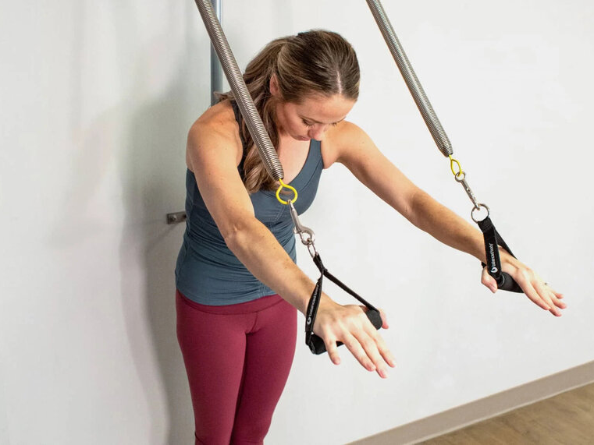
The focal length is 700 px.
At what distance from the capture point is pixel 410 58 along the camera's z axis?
7.30 ft

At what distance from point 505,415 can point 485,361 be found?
285 millimetres

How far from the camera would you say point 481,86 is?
239 cm

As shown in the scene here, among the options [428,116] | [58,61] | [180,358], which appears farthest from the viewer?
[180,358]

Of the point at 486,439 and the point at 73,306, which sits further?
the point at 486,439

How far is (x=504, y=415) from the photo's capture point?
287 centimetres

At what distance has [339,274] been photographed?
7.54ft

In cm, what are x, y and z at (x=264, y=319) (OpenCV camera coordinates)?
(-8, 25, 179)

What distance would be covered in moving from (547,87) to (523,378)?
1.20 metres

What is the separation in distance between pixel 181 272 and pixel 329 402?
92 centimetres

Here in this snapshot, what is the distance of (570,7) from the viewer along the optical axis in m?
2.51

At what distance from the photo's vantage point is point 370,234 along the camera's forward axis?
2311 millimetres

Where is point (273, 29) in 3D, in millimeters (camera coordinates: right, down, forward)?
(-66, -545, 1957)

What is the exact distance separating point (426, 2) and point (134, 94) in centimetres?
99

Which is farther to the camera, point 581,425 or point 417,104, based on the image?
point 581,425

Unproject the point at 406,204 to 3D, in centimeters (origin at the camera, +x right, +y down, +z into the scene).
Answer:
(26, -4, 166)

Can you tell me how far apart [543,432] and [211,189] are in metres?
2.02

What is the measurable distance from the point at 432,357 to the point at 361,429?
1.25 ft

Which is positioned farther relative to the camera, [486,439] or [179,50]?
[486,439]

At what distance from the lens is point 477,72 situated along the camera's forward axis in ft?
7.75

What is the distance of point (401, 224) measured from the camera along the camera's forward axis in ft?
7.73

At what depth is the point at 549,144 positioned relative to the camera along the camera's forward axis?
2.64 meters

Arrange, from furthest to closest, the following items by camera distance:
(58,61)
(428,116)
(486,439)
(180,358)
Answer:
(486,439)
(180,358)
(58,61)
(428,116)
